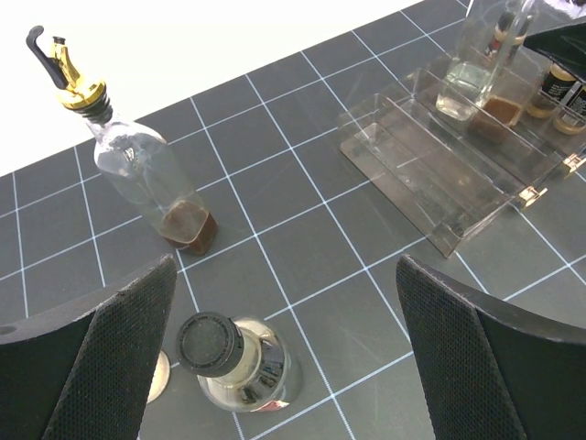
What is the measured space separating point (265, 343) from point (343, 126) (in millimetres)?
390

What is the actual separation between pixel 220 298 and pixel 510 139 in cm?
42.2

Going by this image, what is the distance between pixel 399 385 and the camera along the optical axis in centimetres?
38.2

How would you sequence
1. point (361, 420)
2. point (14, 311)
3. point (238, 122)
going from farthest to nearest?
point (238, 122) > point (14, 311) > point (361, 420)

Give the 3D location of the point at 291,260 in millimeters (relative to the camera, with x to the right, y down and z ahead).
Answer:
(-3, 49, 460)

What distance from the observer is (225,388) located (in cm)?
22.7

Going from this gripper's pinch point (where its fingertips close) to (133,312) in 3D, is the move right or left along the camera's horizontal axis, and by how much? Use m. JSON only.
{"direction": "left", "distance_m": 0.045}

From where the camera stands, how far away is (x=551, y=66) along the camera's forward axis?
45.9 centimetres

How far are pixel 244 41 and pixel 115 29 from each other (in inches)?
7.72

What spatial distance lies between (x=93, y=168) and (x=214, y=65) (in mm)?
260

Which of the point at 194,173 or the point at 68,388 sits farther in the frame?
the point at 194,173

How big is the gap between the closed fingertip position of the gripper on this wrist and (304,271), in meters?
0.306

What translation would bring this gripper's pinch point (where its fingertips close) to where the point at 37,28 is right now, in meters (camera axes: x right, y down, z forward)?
(-0.158, -0.140, 0.075)

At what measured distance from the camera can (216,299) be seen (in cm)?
44.6

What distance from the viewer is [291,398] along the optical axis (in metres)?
0.357

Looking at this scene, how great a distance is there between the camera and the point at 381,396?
379 millimetres

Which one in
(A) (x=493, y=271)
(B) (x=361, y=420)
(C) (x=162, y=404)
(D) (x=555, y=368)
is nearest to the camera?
(D) (x=555, y=368)

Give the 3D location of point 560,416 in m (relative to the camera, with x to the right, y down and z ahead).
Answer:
(0.048, 0.035, 0.064)

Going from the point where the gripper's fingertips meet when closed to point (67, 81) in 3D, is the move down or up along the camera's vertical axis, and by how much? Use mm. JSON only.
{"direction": "up", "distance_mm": 117}

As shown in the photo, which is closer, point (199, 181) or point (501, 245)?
point (501, 245)

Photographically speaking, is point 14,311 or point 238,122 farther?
point 238,122

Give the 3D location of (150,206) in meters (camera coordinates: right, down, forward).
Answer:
(-0.145, -0.015, 0.364)

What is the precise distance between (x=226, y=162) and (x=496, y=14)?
39.0 cm

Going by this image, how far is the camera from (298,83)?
1.990 feet

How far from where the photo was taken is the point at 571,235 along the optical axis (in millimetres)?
439

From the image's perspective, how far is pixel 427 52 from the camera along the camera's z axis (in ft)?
2.004

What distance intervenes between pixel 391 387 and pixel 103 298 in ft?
1.179
